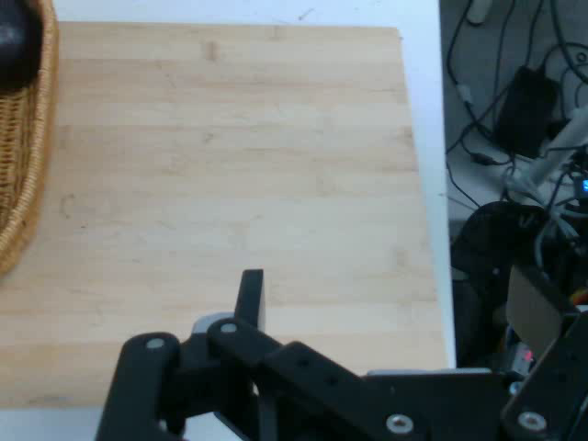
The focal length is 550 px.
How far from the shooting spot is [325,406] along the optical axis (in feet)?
0.33

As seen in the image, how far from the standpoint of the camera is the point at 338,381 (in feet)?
0.35

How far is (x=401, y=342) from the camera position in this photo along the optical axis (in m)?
0.44

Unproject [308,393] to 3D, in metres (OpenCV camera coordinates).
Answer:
(0.003, 0.033, 0.105)

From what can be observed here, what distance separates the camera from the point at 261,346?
127mm

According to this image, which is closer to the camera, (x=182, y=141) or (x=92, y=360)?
(x=92, y=360)

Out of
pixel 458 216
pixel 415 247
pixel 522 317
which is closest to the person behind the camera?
pixel 522 317

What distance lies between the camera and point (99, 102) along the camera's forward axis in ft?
1.66

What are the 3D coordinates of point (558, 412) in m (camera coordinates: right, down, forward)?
(0.045, 0.033, 0.095)

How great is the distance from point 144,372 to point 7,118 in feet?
1.45

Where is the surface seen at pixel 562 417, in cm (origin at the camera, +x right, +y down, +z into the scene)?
(4.5, 3.3, 9.4)

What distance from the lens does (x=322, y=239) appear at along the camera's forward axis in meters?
0.47

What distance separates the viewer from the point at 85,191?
1.543 ft

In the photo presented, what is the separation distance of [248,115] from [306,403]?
429 millimetres

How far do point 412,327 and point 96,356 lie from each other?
24.5 centimetres

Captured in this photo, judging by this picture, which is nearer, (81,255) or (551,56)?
(81,255)

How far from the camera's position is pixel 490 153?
1.60 metres

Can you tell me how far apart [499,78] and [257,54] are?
4.429 ft

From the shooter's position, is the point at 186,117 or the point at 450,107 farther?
the point at 450,107

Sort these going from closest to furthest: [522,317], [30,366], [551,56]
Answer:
[522,317] < [30,366] < [551,56]

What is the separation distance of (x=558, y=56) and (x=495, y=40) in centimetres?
19.7

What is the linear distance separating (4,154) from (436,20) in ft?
1.42

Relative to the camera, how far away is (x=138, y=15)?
548 millimetres
